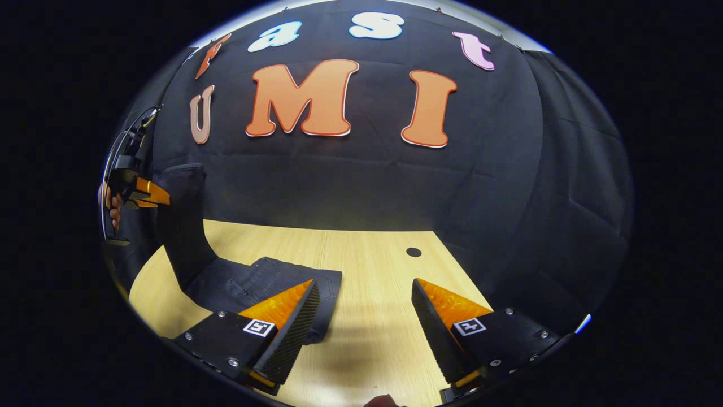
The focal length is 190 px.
depth gap the desk at pixel [367, 254] vs the jeans at pixel [248, 282] ... 21.9 cm
sensor-to-spot at pixel [458, 193] distance ... 61.9 cm
the spot at pixel [223, 190] depth (from camera) ... 56.5 cm
